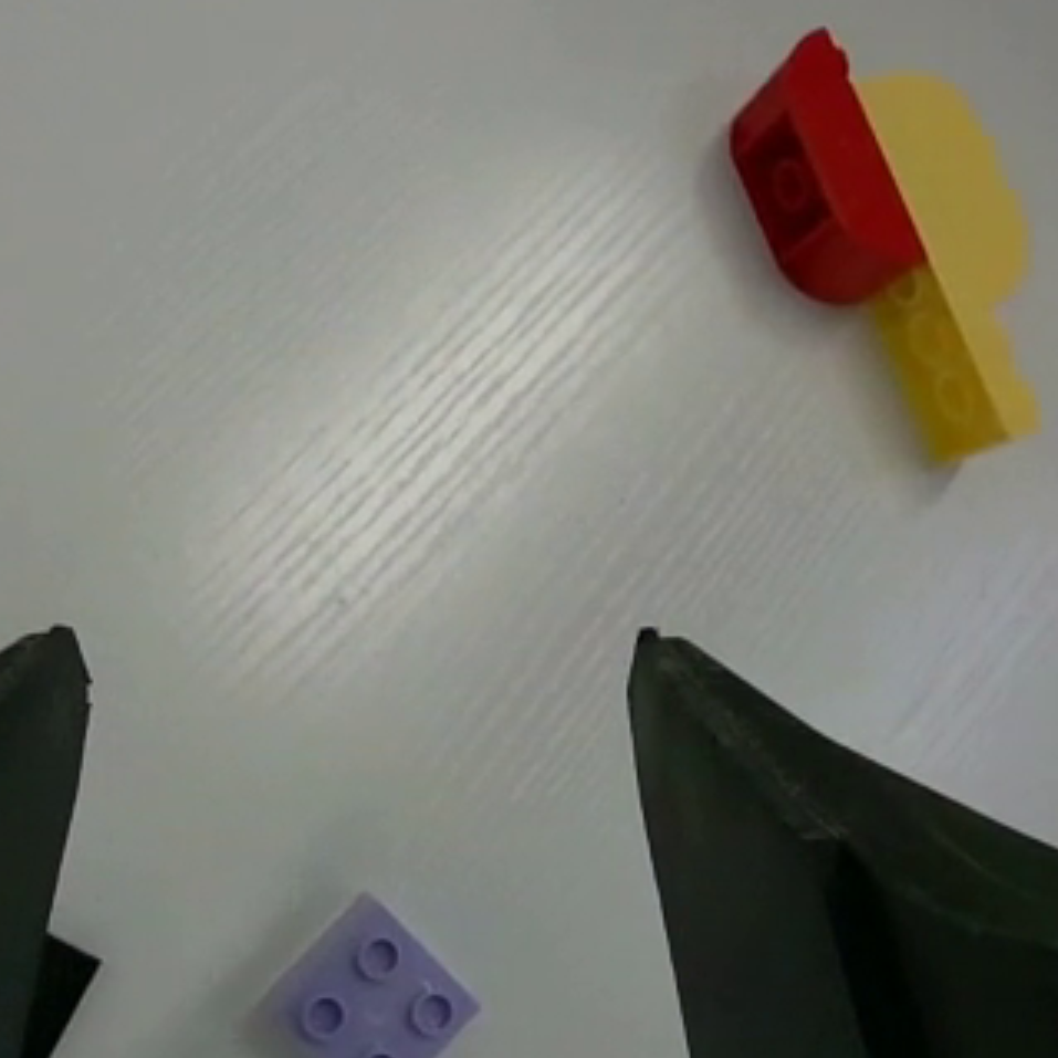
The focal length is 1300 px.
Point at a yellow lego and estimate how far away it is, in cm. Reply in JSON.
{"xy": [953, 359], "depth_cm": 31.5}
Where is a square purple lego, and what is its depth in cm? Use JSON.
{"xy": [373, 1006], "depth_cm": 26.5}
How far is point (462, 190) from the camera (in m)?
0.324
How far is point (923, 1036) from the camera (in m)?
0.067
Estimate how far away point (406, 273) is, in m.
0.317
